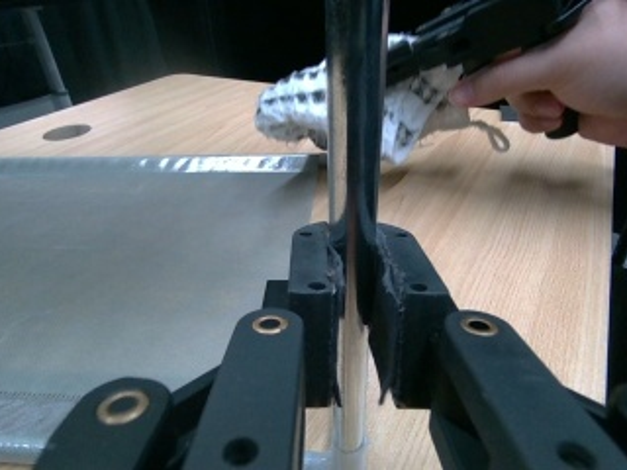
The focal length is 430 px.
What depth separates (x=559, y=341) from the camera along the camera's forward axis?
0.200 metres

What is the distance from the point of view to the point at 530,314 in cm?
21.6

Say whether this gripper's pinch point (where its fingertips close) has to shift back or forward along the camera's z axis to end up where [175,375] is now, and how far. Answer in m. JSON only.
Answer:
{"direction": "forward", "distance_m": 0.076}

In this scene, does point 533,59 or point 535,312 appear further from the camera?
point 533,59

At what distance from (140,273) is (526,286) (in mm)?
221

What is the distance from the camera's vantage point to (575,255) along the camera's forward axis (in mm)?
254

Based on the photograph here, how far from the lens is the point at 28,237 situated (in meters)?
0.288

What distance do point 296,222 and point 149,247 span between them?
9.8 centimetres

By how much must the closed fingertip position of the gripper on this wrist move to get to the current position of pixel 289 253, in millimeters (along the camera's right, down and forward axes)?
(-24, 4, 151)

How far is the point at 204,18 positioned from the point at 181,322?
4.481ft

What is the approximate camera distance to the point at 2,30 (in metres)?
1.450

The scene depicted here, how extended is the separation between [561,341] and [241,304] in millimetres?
158

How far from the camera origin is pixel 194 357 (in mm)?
198

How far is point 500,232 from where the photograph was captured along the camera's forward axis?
0.909ft

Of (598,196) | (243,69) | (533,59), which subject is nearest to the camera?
(533,59)

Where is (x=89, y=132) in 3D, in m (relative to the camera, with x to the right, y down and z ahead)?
(-0.249, -0.114, 0.466)

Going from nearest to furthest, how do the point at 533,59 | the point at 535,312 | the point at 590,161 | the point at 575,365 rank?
the point at 575,365 → the point at 535,312 → the point at 533,59 → the point at 590,161

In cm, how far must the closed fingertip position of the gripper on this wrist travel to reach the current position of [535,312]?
15.0

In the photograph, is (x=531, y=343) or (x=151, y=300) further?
(x=151, y=300)

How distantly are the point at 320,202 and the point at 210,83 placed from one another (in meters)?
0.393

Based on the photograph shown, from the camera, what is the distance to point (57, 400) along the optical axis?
180 mm

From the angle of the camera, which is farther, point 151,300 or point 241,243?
point 241,243

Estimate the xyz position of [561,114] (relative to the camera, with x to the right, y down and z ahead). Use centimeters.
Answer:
(15.6, -7.6, 26.9)

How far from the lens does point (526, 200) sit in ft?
1.015

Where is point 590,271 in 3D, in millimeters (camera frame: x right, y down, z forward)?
(158, 21, 242)

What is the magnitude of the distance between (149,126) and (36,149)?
0.114m

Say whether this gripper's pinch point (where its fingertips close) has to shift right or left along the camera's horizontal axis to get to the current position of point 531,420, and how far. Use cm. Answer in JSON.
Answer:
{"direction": "right", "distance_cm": 1.8}
